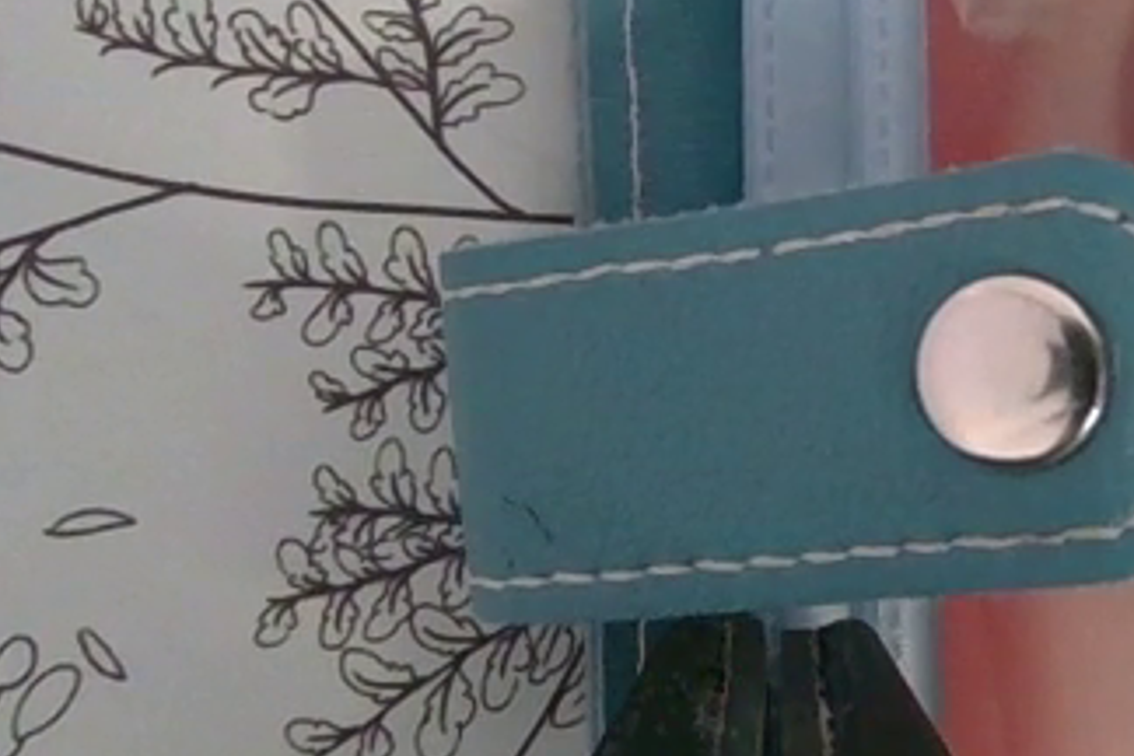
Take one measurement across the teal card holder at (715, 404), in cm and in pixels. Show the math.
True span ≈ 2.1 cm
Opposite edges: (800, 198), (848, 601)
Span in the image = √((848 − 800)² + (601 − 198)²) = 406 px
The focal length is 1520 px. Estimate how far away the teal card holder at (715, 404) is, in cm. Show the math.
Depth = focal length × true span ÷ span in the image = 1520 × 2.1 ÷ 406 = 7.9 cm
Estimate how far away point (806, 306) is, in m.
0.078
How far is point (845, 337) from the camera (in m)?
0.077
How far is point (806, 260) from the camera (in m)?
0.078
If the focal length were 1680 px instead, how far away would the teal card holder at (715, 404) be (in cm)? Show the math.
Depth = focal length × true span ÷ span in the image = 1680 × 2.1 ÷ 406 = 8.7 cm
